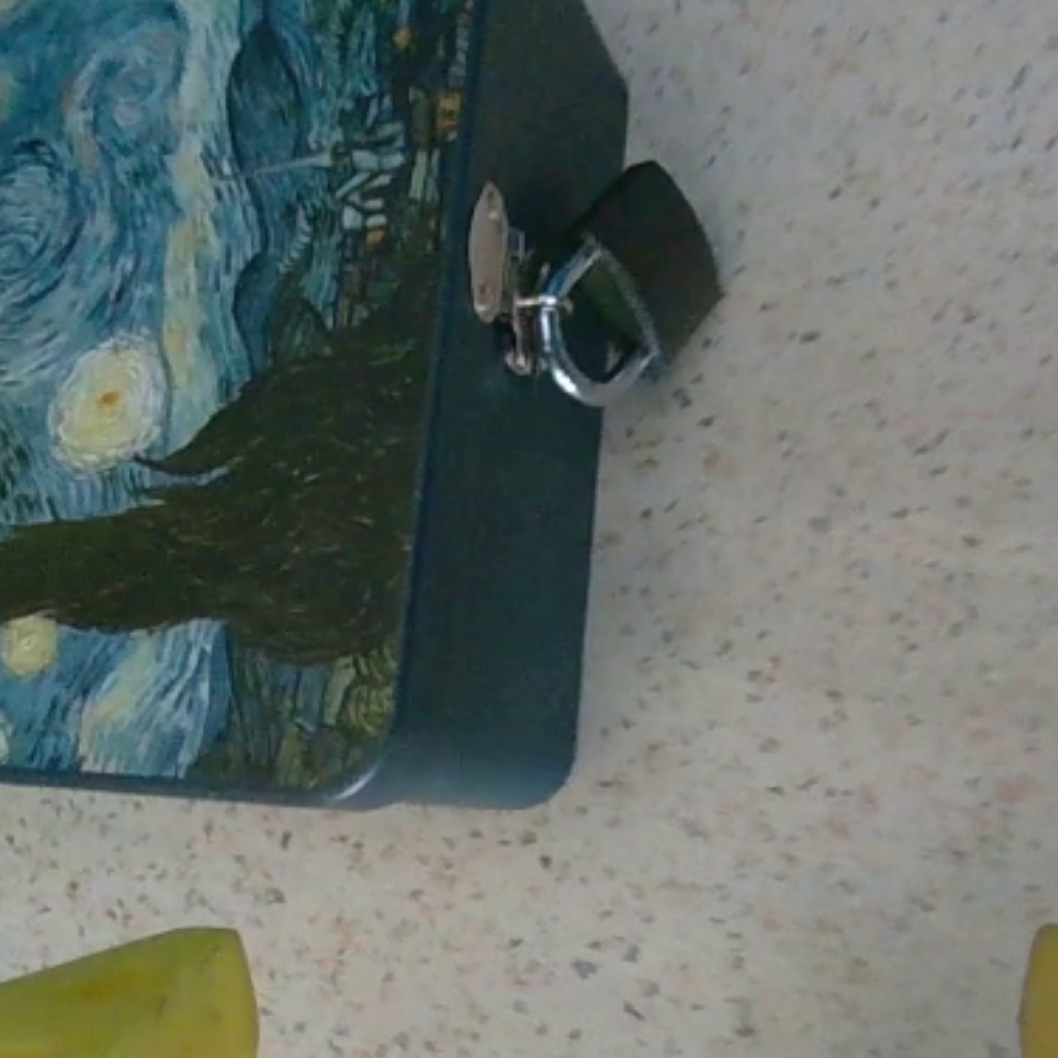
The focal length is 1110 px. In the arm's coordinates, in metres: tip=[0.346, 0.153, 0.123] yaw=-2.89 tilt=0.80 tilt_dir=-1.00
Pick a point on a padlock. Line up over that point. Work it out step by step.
Padlock: pixel (624, 303)
Spot straight below the gripper: (829, 940)
Error right in the picture ≈ -0.025 m
Error up in the picture ≈ 0.110 m
Picture right, in the arm's axes = (cos(yaw), sin(yaw)) = (cos(-2.89), sin(-2.89)) = (-0.969, -0.249)
Picture up, in the arm's axes = (-sin(yaw), cos(yaw)) = (0.249, -0.969)
Move = error right · picture right + error up · picture up = -0.025 · (-0.969, -0.249) + 0.110 · (0.249, -0.969) = (0.052, -0.100) m
New position = tip + move = (0.346, 0.153) + (0.052, -0.100) = (0.398, 0.053) m
Length of the move = √(0.052² + (-0.100)²) = 0.113 m
Already lined up (within 0.02 m)? 0.113 ≥ 0.02, so no
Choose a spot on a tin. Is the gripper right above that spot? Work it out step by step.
Tin: pixel (165, 311)
Spot straight below the gripper: (829, 940)
Error right in the picture ≈ -0.090 m
Error up in the picture ≈ 0.099 m
Picture right, in the arm's axes = (cos(yaw), sin(yaw)) = (cos(-2.89), sin(-2.89)) = (-0.969, -0.249)
Picture up, in the arm's axes = (-sin(yaw), cos(yaw)) = (0.249, -0.969)
Move = error right · picture right + error up · picture up = -0.090 · (-0.969, -0.249) + 0.099 · (0.249, -0.969) = (0.112, -0.074) m
New position = tip + move = (0.346, 0.153) + (0.112, -0.074) = (0.458, 0.079) m
Length of the move = √(0.112² + (-0.074)²) = 0.134 m
Lined up (within 0.02 m)? 0.134 ≥ 0.02, so no
